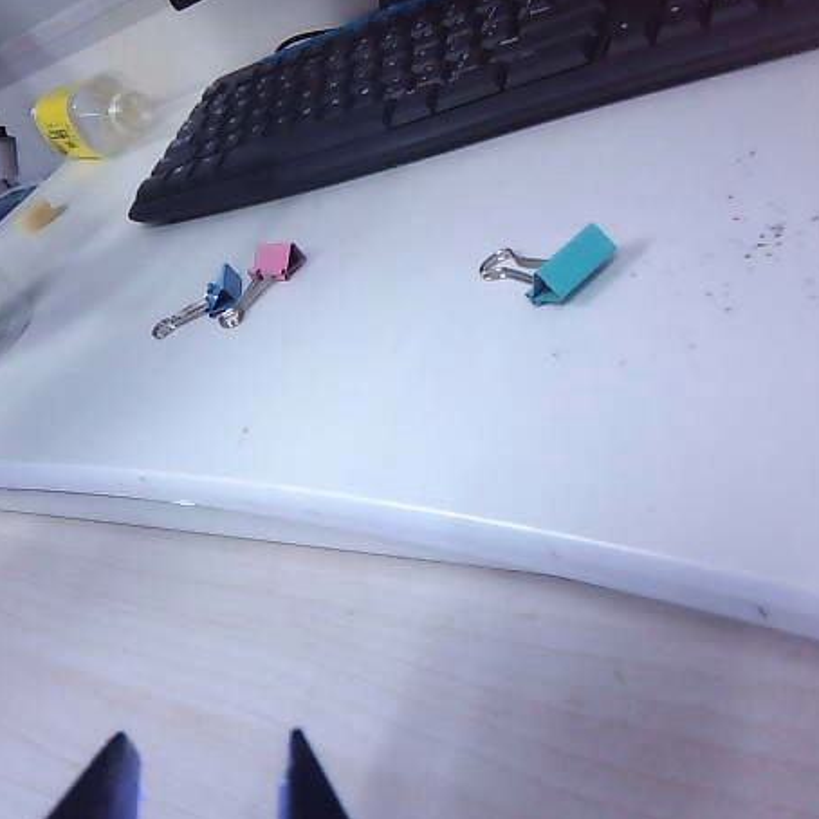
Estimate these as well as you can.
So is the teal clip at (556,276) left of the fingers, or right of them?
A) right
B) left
A
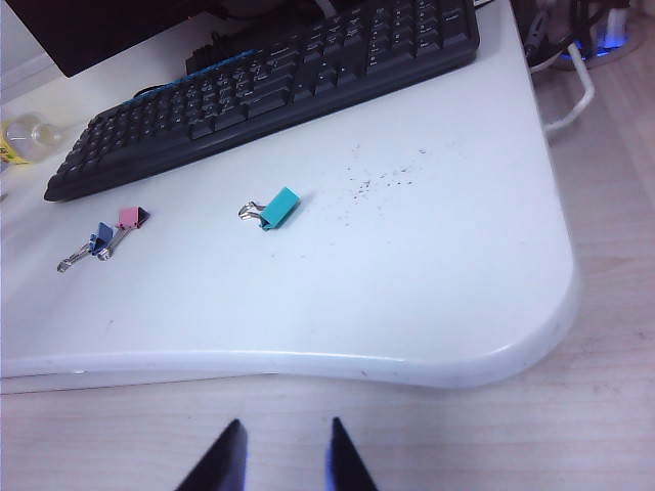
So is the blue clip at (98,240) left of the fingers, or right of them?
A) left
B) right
A
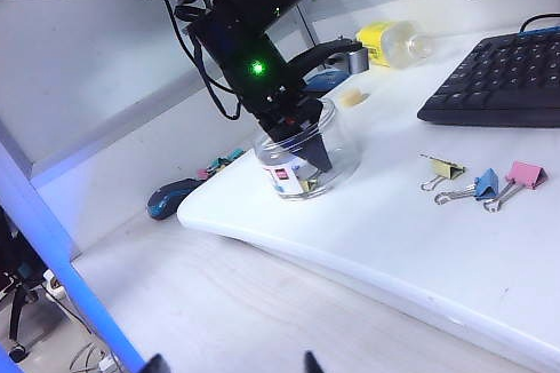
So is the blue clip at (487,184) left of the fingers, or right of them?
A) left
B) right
B
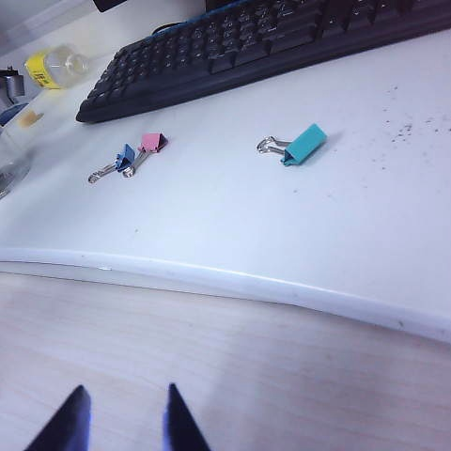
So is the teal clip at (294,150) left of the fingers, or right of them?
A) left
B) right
B
